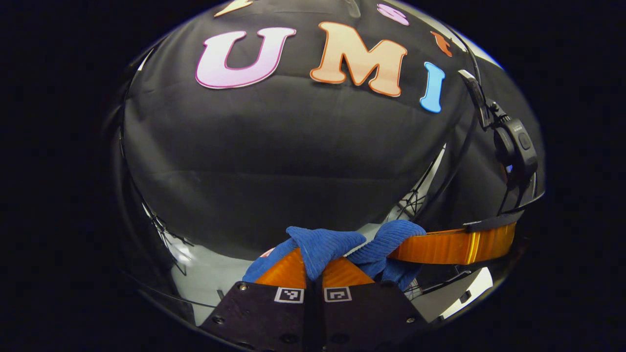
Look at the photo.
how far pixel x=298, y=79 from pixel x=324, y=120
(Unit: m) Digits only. 0.161
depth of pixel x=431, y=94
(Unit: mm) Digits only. 407
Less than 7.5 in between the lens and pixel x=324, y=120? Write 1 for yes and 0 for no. 0
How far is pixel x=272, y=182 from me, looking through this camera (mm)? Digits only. 506
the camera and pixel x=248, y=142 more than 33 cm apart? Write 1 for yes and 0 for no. 1
